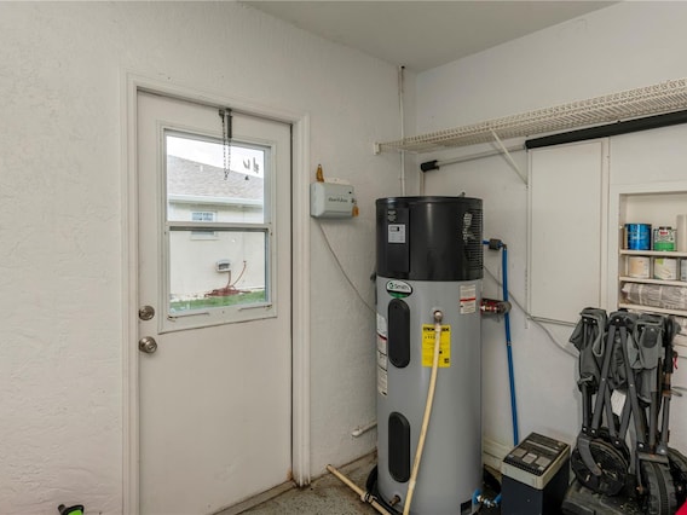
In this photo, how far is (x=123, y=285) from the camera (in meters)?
1.72

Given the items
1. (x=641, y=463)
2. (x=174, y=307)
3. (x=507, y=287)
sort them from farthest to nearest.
(x=507, y=287)
(x=174, y=307)
(x=641, y=463)

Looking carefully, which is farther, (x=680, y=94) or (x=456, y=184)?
(x=456, y=184)

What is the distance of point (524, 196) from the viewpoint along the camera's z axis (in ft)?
7.54

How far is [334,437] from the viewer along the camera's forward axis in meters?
2.47

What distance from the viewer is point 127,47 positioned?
1.72 meters

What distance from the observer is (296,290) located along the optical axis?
2.31 metres

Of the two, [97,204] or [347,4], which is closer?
[97,204]

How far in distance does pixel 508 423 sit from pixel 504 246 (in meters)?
1.09

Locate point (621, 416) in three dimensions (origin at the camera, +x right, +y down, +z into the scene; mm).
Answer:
(1105, 632, 1547)

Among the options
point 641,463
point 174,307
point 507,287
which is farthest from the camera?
point 507,287

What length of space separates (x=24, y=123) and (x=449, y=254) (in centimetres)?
178

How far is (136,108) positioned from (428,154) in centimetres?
185

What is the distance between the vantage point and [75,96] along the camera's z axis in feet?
5.27

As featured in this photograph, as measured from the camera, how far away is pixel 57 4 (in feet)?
5.11

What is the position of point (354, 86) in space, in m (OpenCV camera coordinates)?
(0.08, -1.08, 2.52)

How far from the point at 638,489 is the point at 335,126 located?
89.0 inches

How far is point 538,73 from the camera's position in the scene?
222 cm

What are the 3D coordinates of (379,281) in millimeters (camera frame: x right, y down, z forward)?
(192, 125, 2113)

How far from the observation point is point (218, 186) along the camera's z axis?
6.75 feet

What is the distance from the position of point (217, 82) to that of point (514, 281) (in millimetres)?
1955

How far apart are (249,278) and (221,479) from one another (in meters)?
1.05

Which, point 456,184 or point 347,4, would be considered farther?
point 456,184
